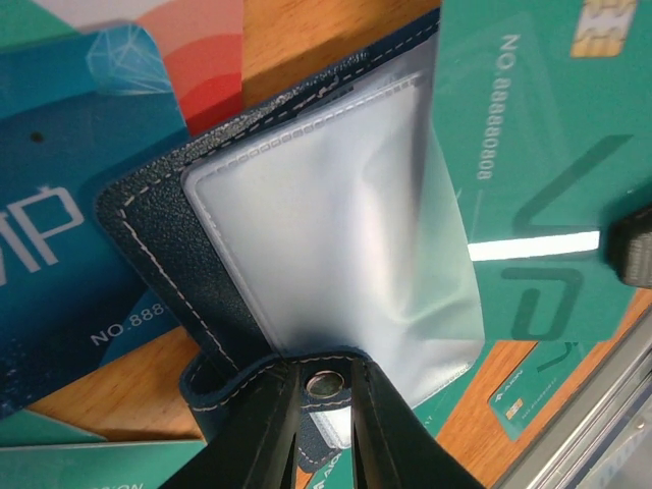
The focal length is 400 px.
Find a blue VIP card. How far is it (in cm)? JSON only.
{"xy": [89, 109], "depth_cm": 6.0}
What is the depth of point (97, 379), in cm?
7.8
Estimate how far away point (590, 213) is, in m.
0.085
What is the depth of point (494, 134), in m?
0.077
